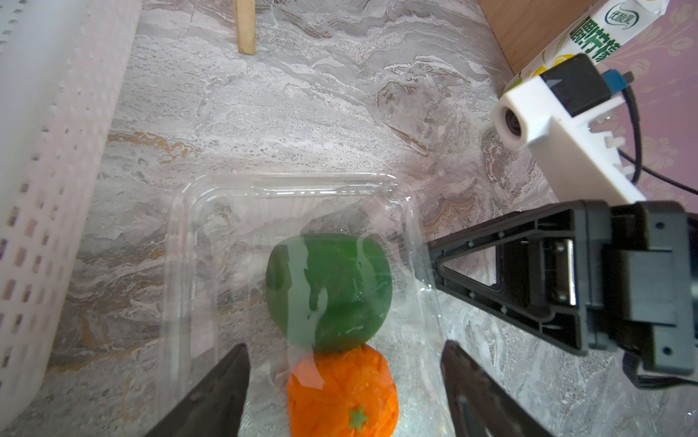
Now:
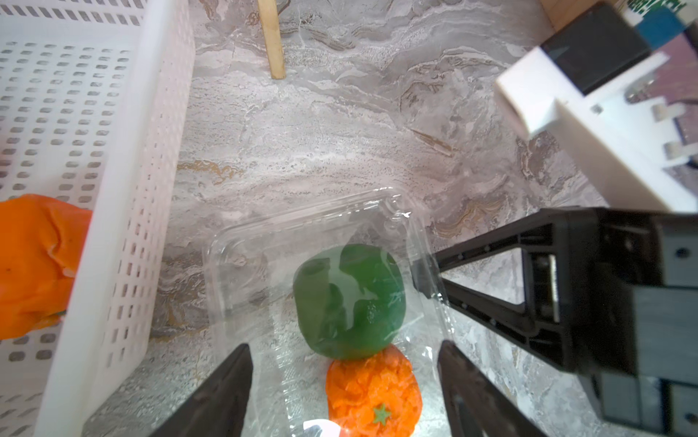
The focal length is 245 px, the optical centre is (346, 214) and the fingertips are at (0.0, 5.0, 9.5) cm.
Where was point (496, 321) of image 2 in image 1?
[507, 309]
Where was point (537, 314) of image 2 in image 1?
[549, 299]
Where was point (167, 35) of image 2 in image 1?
out of view
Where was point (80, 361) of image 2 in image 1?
out of view
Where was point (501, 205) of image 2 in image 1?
[472, 206]
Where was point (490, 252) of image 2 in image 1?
[503, 238]
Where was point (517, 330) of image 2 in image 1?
[531, 316]
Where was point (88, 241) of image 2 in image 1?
out of view
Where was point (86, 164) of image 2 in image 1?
out of view
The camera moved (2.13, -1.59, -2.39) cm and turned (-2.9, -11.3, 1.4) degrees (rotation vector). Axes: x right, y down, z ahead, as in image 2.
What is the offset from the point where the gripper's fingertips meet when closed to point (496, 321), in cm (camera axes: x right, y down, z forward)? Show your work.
Same point in image 1: (507, 309)
Lens distortion: small
Corrected for the turn = (507, 309) rotated by (2.9, 11.3, -1.4) degrees = (586, 305)
Parallax in x = 586 - 496 = 90 px
Pixels from centre = 586 - 346 = 240 px
Depth = (focal length * move right - pixels from centre * move ahead) / parallax = (245 * 2.13 - 240 * (-2.39)) / 90 = (521.85 - (-573.6)) / 90 = 1095.45 / 90 = 12.2 cm
Right of the camera: about 7.5 cm
Down from the camera: about 5.0 cm
Offset = (right, down, depth) - fingertips = (7.5, 5.0, 12.2) - (0.0, 5.0, 9.5) = (7.5, 0.0, 2.7) cm
Between the fingers? no
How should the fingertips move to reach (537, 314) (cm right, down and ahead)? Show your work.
Same point in image 1: (549, 299)
Lens distortion: small
Corrected for the turn = (549, 299) rotated by (2.9, 11.3, -1.4) degrees = (645, 296)
Parallax in x = 645 - 537 = 108 px
Pixels from centre = 645 - 346 = 299 px
Depth = (focal length * move right - pixels from centre * move ahead) / parallax = (245 * 2.13 - 299 * (-2.39)) / 108 = (521.85 - (-714.61)) / 108 = 1236.46 / 108 = 11.4 cm
Right of the camera: about 8.9 cm
Down from the camera: about 4.4 cm
Offset = (right, down, depth) - fingertips = (8.9, 4.4, 11.4) - (0.0, 5.0, 9.5) = (8.9, -0.6, 1.9) cm
Between the fingers? no
